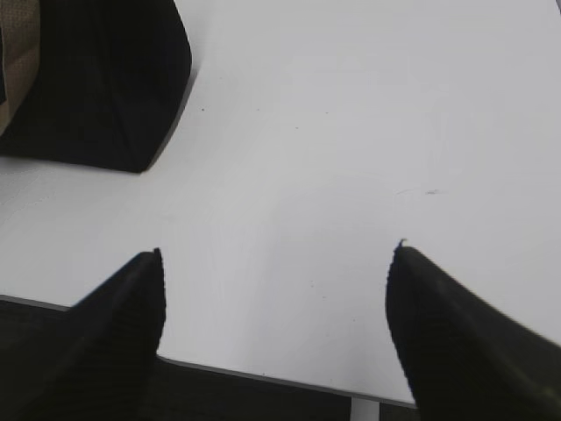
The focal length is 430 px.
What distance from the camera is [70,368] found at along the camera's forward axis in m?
0.068

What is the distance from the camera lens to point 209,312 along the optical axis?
0.311 metres

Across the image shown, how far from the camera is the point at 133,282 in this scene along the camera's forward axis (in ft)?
0.317

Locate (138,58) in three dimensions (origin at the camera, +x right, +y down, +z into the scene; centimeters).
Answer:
(-10.8, -10.2, 32.5)

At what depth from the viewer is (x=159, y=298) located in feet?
0.376

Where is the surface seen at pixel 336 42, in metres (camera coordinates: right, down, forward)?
(0.058, -0.164, 0.466)

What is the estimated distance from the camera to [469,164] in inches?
14.83

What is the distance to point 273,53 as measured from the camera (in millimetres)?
458

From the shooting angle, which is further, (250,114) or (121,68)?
(250,114)

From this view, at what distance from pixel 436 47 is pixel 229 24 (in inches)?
8.92

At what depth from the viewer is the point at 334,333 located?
30.1cm

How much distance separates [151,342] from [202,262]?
0.225 m

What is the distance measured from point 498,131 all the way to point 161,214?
1.014ft

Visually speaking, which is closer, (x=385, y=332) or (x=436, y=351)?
(x=436, y=351)

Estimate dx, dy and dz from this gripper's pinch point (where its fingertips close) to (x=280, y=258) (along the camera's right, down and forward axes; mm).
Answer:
(0, 24, 211)

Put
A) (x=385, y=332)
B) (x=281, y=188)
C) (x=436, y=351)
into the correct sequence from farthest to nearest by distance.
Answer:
(x=281, y=188) > (x=385, y=332) > (x=436, y=351)

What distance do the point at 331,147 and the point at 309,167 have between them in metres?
0.029

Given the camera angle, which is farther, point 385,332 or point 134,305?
point 385,332

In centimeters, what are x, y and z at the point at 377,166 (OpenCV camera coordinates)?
(8.3, -2.5, 37.8)

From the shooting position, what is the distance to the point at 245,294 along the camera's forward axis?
31.7 cm

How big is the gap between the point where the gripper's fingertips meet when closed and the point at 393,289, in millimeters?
31

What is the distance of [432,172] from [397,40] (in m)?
0.173

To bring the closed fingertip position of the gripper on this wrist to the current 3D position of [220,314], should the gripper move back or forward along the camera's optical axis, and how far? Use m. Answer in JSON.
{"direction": "forward", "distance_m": 0.189}

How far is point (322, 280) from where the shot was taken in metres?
0.322

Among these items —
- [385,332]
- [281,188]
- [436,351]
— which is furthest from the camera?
[281,188]

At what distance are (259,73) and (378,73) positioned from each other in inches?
4.76

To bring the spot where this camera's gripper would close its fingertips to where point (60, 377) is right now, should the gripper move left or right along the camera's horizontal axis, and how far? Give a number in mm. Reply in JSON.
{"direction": "left", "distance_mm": 32}
